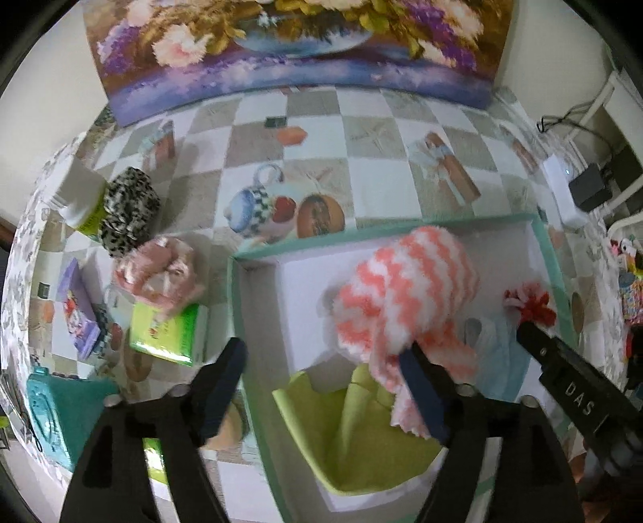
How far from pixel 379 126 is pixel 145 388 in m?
0.346

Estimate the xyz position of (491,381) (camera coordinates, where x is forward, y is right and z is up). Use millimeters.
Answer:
(140, 128, -78)

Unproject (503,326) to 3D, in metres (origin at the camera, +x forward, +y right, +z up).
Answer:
(0.153, 0.145, -0.040)

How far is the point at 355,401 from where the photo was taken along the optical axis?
132 millimetres

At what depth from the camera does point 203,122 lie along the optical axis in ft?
0.776

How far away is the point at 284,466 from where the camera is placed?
14.5 centimetres

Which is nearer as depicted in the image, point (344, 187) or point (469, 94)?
point (344, 187)

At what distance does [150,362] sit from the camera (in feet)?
0.547

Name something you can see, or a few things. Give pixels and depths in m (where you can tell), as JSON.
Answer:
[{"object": "flower painting", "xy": [297, 44]}, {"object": "pink-and-white zigzag fluffy cloth", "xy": [406, 290]}, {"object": "purple packet", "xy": [78, 310]}, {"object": "lime cloth", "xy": [354, 427], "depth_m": 0.123}, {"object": "leopard scrunchie", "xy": [129, 209], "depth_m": 0.162}, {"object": "green packet", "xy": [169, 334], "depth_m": 0.151}]

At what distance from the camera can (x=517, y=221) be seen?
18.2 cm

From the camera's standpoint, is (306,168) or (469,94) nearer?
(306,168)

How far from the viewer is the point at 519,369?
0.142 m

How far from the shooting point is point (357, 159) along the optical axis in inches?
8.45

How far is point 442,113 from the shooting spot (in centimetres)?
24.3

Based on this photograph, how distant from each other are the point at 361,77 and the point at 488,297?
302 mm

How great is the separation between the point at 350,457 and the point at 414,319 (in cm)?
8.5

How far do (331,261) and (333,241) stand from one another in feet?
0.069

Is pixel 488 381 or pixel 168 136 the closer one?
pixel 488 381
